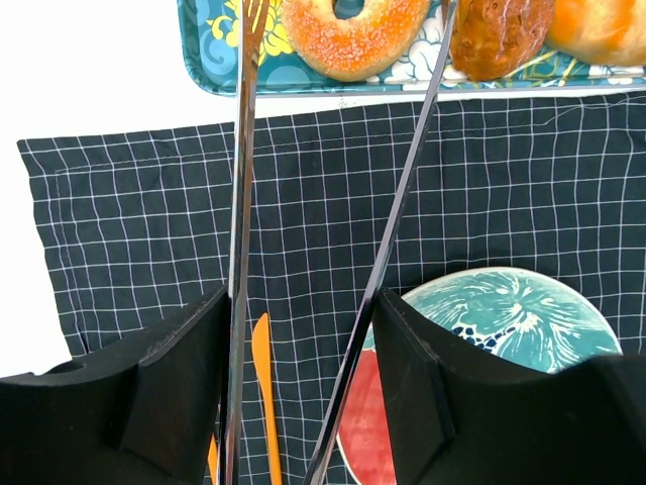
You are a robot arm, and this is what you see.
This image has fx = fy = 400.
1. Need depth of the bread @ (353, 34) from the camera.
approximately 220 mm
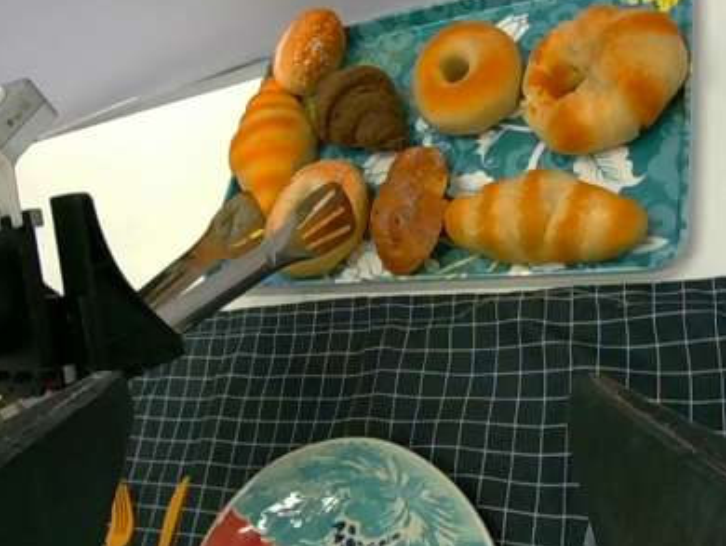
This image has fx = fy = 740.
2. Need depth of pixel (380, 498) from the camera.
approximately 444 mm
